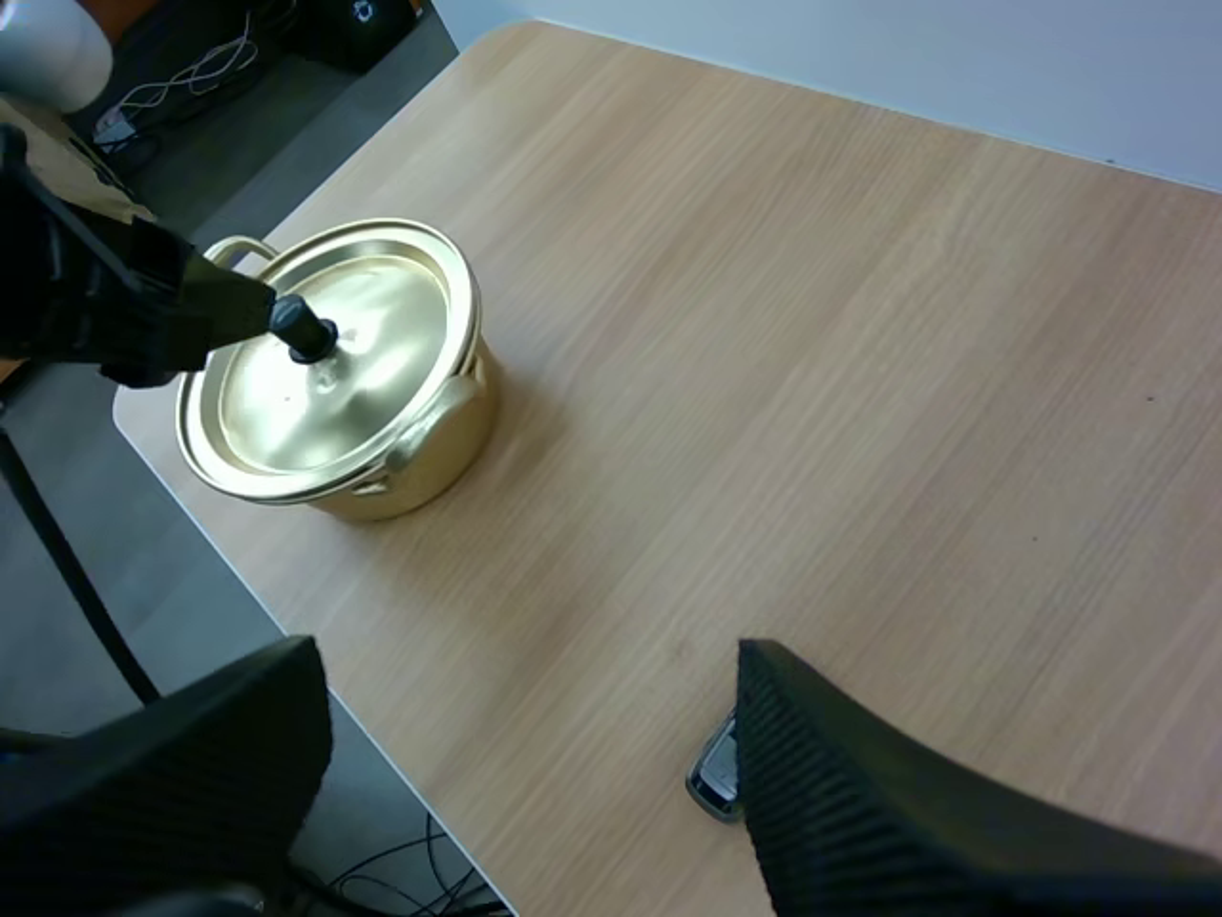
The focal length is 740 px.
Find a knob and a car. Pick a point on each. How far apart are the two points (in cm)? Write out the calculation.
Knob: at (308, 339), depth ≈ 35.2 cm
Car: at (715, 774), depth ≈ 27.7 cm
Difference across the image ≈ 25.5 cm
Depth difference = 35.2 − 27.7 = 7.5 cm
Distance = √(difference across the image² + depth difference²) = √(25.5² + 7.5²) = 26.6 cm
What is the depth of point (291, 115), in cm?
218.7
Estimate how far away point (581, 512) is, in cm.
36.9
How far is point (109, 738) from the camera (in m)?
0.077
